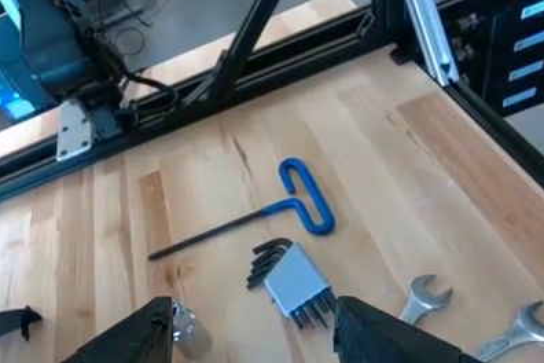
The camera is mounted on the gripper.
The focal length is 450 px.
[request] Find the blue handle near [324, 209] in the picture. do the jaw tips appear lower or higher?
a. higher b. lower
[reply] b. lower
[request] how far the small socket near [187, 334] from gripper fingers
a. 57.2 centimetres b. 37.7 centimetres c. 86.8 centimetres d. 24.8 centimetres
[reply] d. 24.8 centimetres
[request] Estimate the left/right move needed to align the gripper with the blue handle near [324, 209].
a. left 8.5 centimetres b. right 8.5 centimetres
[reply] b. right 8.5 centimetres
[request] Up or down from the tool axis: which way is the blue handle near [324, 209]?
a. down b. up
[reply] a. down
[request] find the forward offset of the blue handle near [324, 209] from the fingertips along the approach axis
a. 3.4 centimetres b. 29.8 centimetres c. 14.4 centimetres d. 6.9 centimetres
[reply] b. 29.8 centimetres
